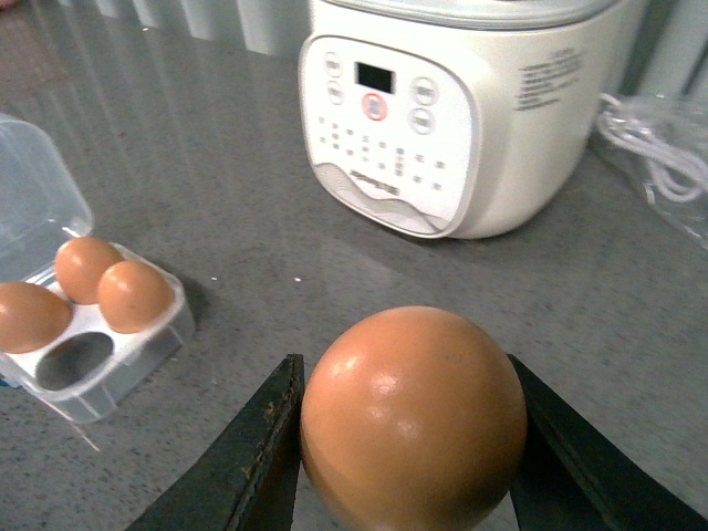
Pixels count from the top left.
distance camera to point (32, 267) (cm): 30.2
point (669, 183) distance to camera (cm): 38.0
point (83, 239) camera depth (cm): 29.2
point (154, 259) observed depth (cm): 36.5
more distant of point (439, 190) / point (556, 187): point (556, 187)
